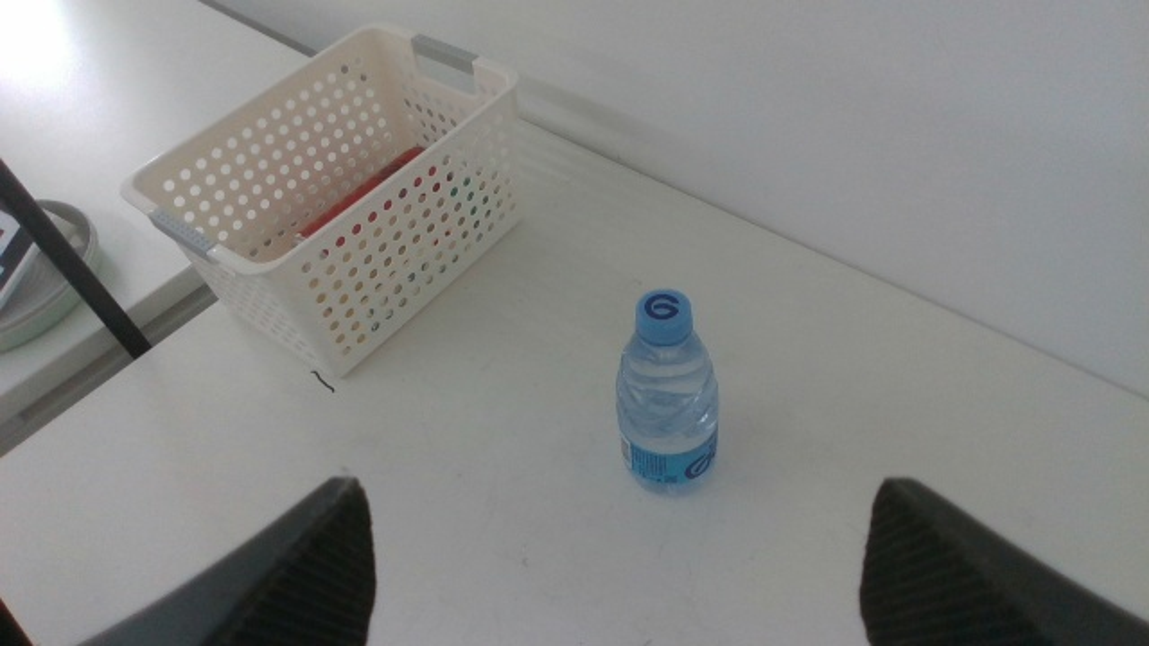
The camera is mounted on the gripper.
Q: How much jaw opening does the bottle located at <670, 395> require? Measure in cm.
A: About 6.1 cm across.
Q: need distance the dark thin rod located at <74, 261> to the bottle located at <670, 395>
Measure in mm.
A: Around 444 mm, point to point.
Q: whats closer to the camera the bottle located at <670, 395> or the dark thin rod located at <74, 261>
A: That would be the bottle.
